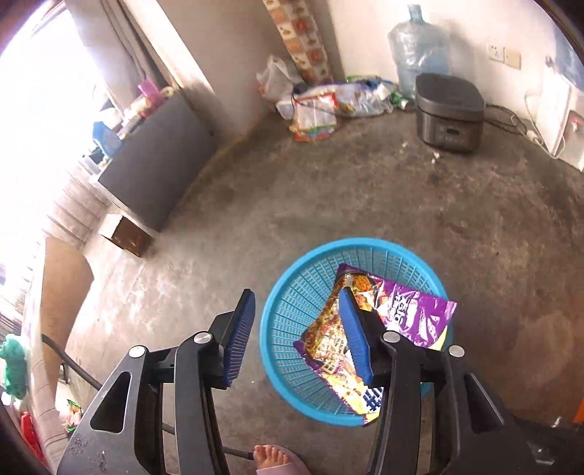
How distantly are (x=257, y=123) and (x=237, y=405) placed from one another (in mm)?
1257

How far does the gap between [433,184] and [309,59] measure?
2.965 feet

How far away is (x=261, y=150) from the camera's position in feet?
3.031

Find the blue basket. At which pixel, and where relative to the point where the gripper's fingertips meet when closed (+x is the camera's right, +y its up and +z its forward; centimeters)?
[292,311], offset (-1.6, -8.3, 24.1)

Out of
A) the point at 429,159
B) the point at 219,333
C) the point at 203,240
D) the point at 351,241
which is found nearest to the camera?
the point at 219,333

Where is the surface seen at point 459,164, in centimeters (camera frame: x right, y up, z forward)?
(51.7, 24.9, 56.5)

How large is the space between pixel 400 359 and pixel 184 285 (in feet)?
2.471

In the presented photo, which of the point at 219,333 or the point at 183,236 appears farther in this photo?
the point at 183,236

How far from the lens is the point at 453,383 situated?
0.160ft

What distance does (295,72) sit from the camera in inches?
37.85

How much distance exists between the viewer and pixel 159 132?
772 mm

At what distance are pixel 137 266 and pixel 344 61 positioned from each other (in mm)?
1512

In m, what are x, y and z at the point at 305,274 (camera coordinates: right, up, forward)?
(0.007, -0.057, 0.384)

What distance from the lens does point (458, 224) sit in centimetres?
48.3

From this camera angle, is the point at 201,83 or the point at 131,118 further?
the point at 201,83

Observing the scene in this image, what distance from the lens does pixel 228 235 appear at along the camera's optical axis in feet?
2.363

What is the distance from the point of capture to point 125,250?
944mm

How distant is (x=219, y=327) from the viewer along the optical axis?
0.279ft
